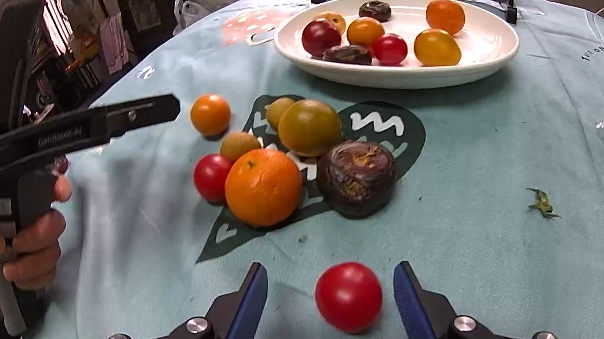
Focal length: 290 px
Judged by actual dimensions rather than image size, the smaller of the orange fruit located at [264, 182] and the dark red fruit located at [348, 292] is the dark red fruit.
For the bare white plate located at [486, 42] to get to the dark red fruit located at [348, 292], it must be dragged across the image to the left.
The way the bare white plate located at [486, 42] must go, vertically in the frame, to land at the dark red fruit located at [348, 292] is down.
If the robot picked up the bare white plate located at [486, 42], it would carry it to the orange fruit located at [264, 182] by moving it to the left in the frame.
